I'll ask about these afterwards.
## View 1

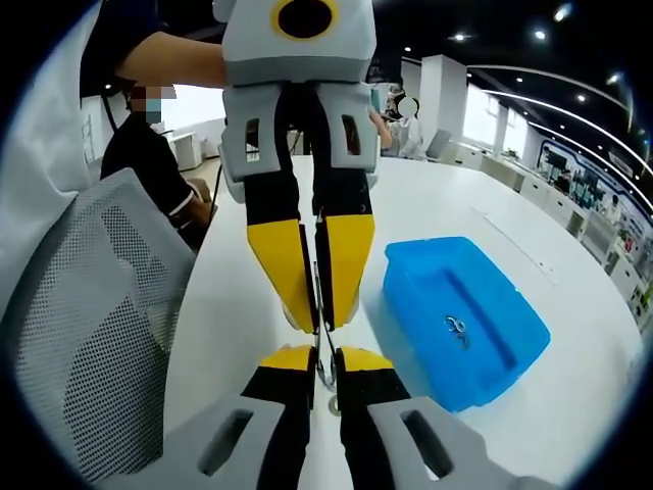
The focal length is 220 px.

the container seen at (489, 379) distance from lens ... 13.1 cm
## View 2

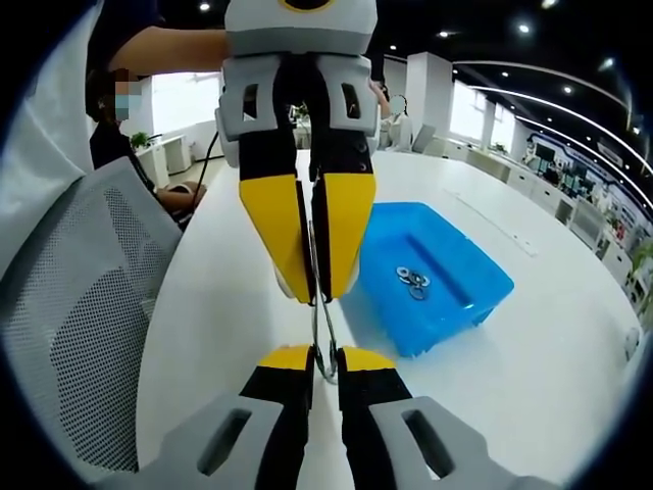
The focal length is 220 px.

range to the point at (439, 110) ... 322.5 cm
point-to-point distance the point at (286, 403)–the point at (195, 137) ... 491.7 cm
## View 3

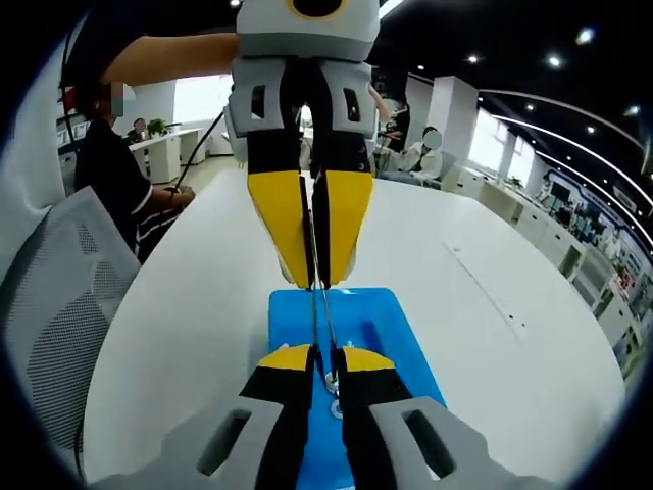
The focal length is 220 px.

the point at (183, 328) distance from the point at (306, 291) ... 14.8 cm
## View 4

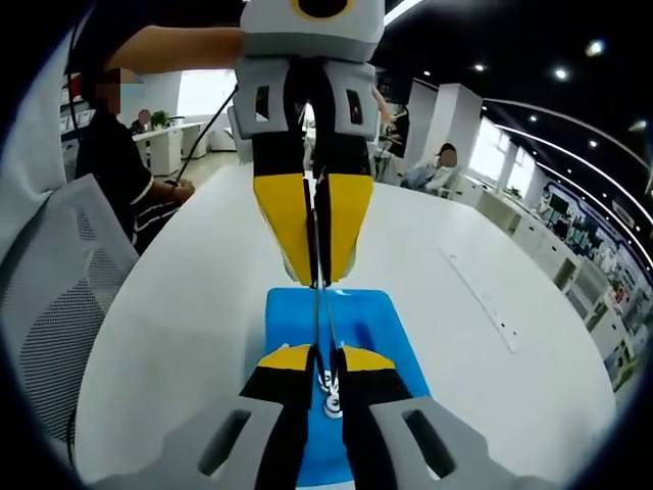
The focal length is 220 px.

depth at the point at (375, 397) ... 6.1 cm
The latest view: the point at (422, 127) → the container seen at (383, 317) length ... 501.0 cm
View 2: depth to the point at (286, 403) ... 5.6 cm
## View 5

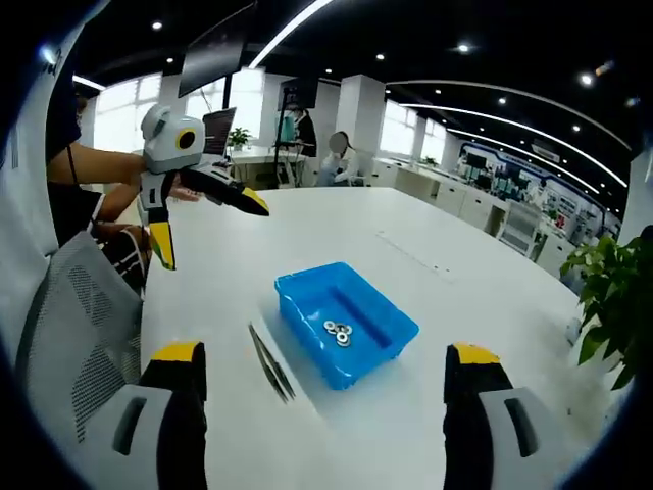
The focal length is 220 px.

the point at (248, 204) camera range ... 26.7 cm
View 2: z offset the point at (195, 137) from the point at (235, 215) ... 306.5 cm
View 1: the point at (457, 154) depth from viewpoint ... 308.9 cm
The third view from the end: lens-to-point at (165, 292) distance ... 21.7 cm
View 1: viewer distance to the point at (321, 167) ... 9.0 cm
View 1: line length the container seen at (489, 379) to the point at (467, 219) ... 35.3 cm
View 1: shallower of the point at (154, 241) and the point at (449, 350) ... The point at (449, 350)
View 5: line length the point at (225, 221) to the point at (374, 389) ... 54.4 cm
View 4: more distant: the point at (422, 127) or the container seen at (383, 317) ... The point at (422, 127)
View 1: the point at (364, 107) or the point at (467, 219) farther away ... The point at (467, 219)
